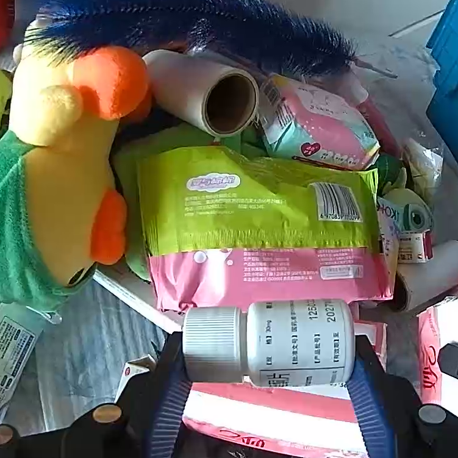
The small white pill bottle has a width of 26 millimetres.
Judging from the image, the small white pill bottle is about 50 millimetres long.
The plush duck @ (44, 212) lies at a distance from the small white pill bottle @ (288, 341) of about 138 millimetres.
